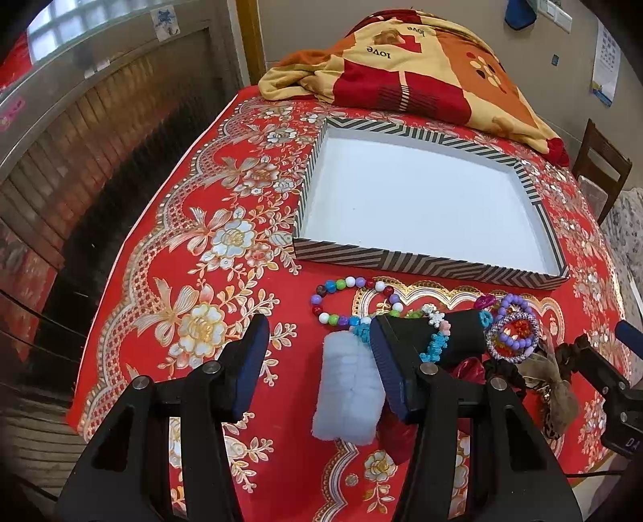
How far does the camera sit from point (449, 106)?
Answer: around 357 mm
Please report the distance between the lens and point (333, 327).
Answer: around 208 mm
At what distance from the camera does point (402, 110) appear?
Answer: around 389 mm
Camera distance of point (194, 393)?
Answer: around 64 mm
What is the range offset of point (133, 301) behind point (356, 372)?
Answer: around 70 mm
